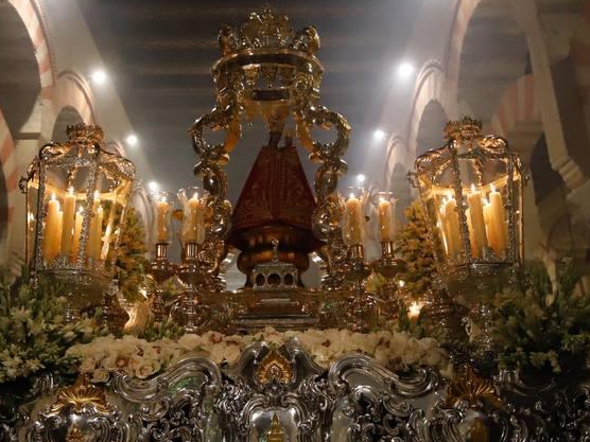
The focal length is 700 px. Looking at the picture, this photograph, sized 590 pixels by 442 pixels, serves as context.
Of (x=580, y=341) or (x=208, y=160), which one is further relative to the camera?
(x=208, y=160)

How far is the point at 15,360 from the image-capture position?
2.33m

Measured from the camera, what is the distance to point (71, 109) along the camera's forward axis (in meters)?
7.24

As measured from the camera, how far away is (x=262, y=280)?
3302mm

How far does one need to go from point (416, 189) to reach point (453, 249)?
530 millimetres

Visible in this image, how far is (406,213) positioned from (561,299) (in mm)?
1426

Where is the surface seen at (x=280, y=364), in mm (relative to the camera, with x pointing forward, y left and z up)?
(2449, 54, -492)

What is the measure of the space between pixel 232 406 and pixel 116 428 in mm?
402

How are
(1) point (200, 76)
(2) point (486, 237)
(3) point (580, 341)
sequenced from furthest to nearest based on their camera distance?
(1) point (200, 76) > (2) point (486, 237) > (3) point (580, 341)

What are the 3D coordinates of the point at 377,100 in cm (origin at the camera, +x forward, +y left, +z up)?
(987, -114, 171)

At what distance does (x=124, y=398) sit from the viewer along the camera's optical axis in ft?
7.94

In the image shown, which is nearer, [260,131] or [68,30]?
[68,30]

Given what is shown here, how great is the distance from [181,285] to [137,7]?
4976mm

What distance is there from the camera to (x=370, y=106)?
1014 centimetres

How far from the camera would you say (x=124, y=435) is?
2385 mm

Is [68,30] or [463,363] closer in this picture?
[463,363]

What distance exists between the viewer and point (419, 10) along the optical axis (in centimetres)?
772

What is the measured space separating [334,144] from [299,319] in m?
0.92

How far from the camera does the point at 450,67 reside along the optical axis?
6972 millimetres

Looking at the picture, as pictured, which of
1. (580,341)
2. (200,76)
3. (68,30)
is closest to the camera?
(580,341)

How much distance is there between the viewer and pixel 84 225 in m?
2.94

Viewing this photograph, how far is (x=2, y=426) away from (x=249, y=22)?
2.34 metres

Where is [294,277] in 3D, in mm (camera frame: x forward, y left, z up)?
(3375, 8, -265)
